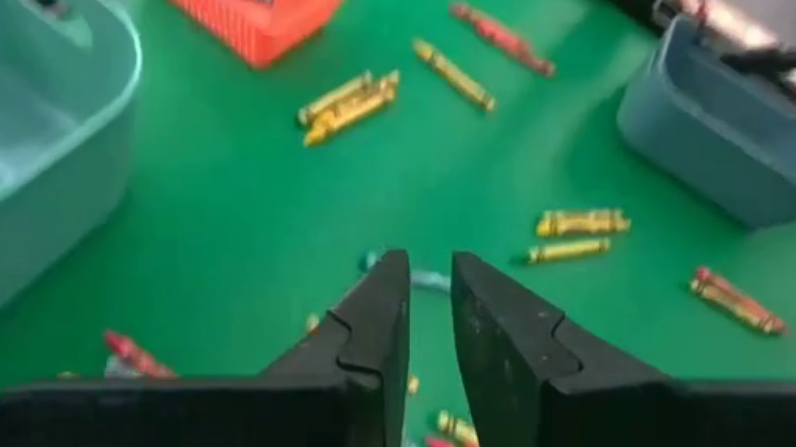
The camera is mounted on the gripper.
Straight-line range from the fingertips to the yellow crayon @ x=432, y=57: 37.6 cm.
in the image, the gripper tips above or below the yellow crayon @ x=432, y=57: Below.
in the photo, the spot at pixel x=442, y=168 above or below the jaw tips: Above.
